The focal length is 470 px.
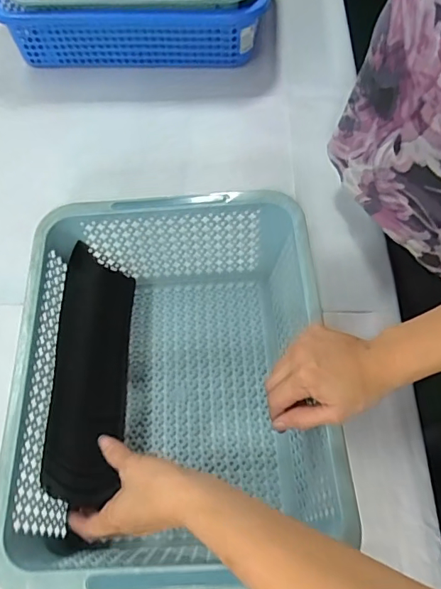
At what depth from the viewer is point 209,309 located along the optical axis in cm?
59.3

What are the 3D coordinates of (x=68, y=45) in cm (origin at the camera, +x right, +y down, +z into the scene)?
(-26.2, -42.6, 82.6)

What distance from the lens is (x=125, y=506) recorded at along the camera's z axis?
0.35 metres

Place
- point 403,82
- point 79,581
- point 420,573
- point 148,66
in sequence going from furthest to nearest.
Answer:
point 148,66 → point 403,82 → point 420,573 → point 79,581

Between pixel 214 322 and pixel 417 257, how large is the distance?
0.26 metres

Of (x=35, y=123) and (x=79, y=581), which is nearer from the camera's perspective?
(x=79, y=581)

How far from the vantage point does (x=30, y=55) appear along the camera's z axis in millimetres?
849

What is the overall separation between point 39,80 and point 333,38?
1.792ft

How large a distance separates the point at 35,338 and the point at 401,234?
445mm

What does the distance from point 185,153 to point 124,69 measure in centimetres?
24.7

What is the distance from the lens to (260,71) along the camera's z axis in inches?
33.74

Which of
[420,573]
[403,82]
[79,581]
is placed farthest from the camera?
[403,82]

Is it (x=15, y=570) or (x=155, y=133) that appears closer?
(x=15, y=570)

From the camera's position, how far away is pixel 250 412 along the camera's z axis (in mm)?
518

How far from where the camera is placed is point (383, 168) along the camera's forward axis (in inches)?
21.64

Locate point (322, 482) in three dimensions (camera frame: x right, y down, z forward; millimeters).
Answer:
(89, 165, 404)

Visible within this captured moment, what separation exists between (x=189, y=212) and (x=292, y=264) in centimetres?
13.0

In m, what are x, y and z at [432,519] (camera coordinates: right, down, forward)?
(0.210, 0.224, 0.458)

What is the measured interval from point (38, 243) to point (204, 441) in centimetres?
28.4

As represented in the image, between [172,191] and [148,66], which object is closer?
[172,191]

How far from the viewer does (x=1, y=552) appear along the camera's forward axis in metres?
0.34

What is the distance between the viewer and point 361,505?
1.528 feet

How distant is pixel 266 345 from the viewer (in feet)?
1.84
